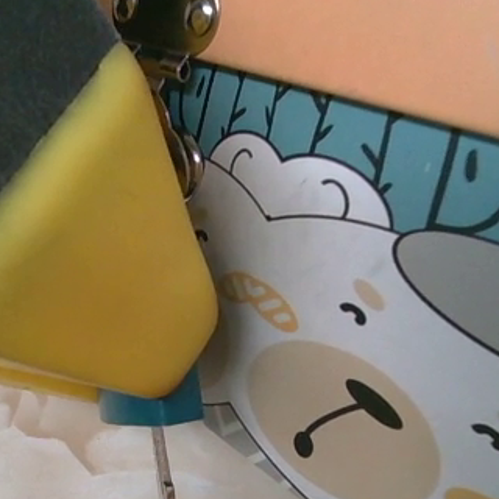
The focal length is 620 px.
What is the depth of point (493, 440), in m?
0.071
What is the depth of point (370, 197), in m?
0.072
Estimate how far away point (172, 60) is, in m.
0.086
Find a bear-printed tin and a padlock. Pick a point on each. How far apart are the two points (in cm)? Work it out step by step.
Bear-printed tin: pixel (421, 403), depth ≈ 7.7 cm
Padlock: pixel (144, 409), depth ≈ 8.5 cm
Difference in the image plane ≈ 3.5 cm
Depth difference = 8.5 - 7.7 = 0.8 cm
Total distance = √(difference in the image plane² + depth difference²) = √(3.5² + 0.8²) = 3.6 cm
